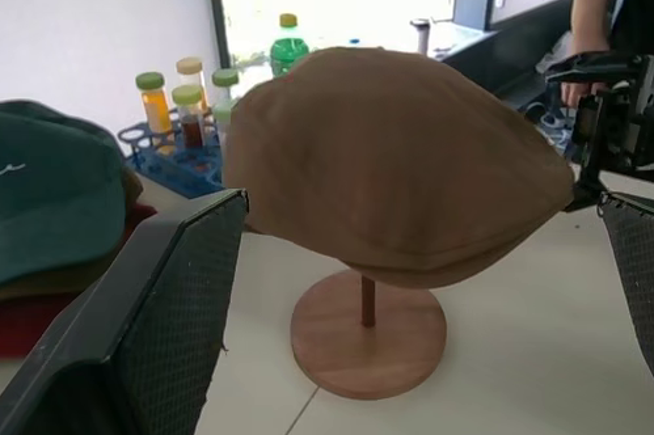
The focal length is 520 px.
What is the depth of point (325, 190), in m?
0.30
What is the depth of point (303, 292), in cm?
50.2
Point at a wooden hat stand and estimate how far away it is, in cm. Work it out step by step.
Location: (367, 342)
Edges: (293, 319), (441, 358)
Apparent size = √((441 − 293)² + (358 − 319)²) = 153 px
Real size ≈ 13.3 cm
Distance from the camera = focal length × real size / apparent size = 520 × 13.3 / 153 = 45.2 cm
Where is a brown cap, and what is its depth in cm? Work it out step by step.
Location: (379, 160)
Edges: (240, 100), (538, 225)
Apparent size = √((538 − 240)² + (225 − 100)²) = 323 px
Real size ≈ 19.9 cm
Distance from the camera = focal length × real size / apparent size = 520 × 19.9 / 323 = 32.0 cm
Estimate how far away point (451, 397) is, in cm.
41.0
